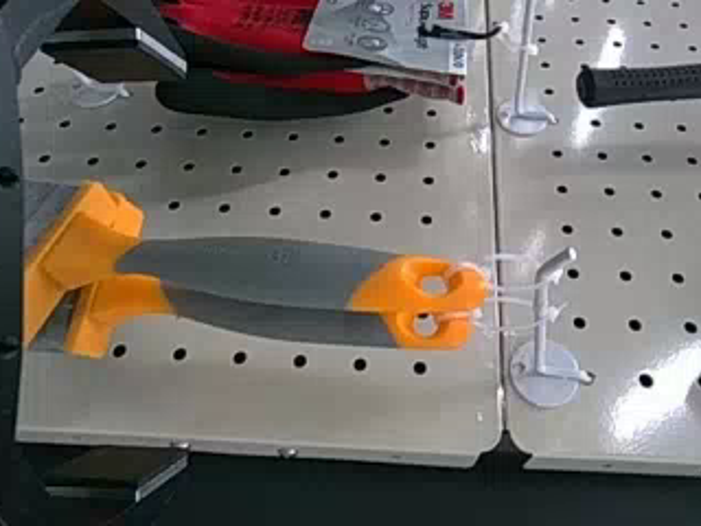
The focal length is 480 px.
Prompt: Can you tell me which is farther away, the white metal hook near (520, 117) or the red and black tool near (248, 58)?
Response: The white metal hook

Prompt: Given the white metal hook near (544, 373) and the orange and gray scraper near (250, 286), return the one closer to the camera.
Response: The orange and gray scraper

